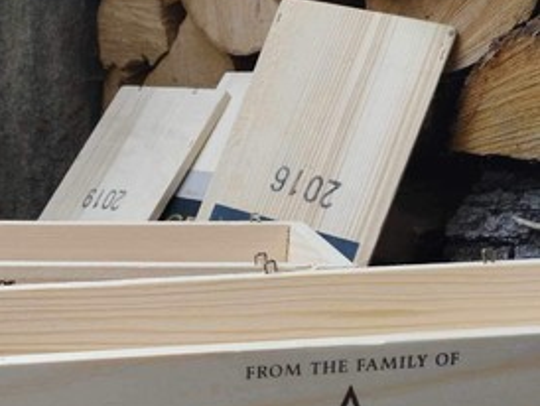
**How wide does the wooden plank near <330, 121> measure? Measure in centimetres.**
Approximately 12.0 centimetres.

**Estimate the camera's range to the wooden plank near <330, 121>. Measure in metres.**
The wooden plank near <330, 121> sits about 1.281 metres away.

